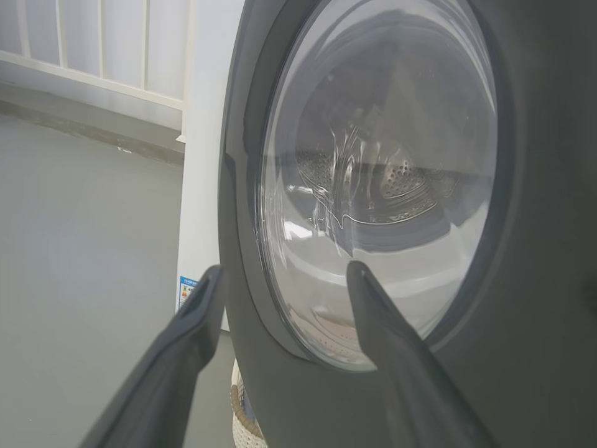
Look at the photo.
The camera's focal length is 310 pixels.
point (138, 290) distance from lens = 26.3 inches
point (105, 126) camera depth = 47.0 inches
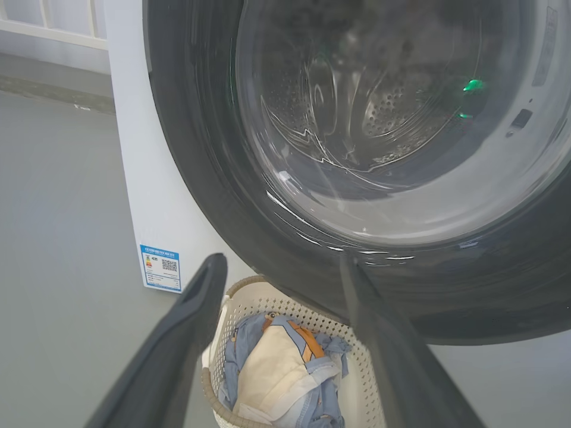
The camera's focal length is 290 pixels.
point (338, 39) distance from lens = 12.9 inches
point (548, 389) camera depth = 22.0 inches
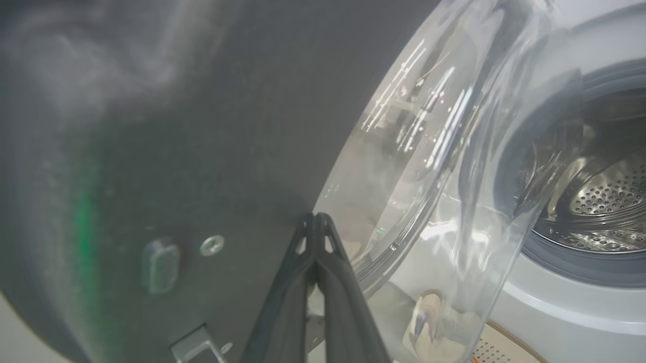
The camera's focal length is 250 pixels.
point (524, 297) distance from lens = 16.5 inches
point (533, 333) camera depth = 16.8 inches
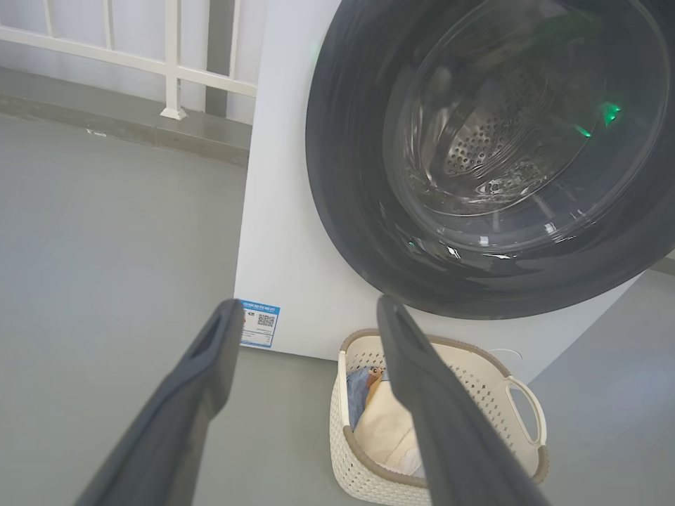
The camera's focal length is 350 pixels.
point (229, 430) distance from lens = 19.2 inches
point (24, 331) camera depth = 19.7 inches
